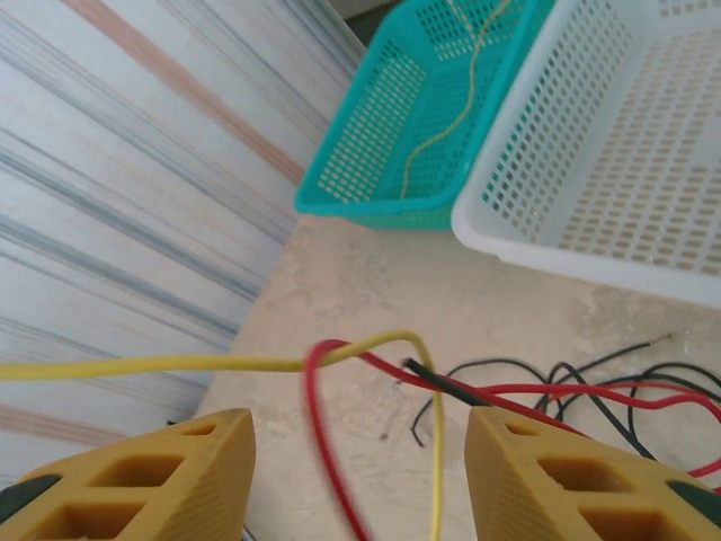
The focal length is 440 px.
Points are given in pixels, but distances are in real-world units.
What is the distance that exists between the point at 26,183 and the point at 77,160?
0.216 ft

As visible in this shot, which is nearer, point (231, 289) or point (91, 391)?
point (91, 391)

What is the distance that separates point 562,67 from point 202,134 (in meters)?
0.518

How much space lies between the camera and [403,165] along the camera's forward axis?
622 mm

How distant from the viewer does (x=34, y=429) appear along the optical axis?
0.613m

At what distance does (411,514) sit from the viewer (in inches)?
15.40

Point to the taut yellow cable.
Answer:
[204, 363]

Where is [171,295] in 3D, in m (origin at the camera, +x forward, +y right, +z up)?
(0.703, -0.296, -0.045)

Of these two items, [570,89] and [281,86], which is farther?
[281,86]

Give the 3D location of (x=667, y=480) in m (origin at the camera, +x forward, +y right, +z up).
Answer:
(0.063, 0.044, -0.031)

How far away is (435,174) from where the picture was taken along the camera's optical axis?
56.8cm

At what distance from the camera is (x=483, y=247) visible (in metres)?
0.341

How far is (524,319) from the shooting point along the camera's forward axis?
0.407 meters

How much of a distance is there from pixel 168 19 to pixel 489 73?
46.2 centimetres

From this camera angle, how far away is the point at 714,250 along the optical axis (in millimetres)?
326

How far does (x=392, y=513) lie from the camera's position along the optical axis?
40.4cm

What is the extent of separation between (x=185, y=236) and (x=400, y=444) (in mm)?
471

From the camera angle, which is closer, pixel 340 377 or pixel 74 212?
pixel 340 377

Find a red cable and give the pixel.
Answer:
(321, 433)
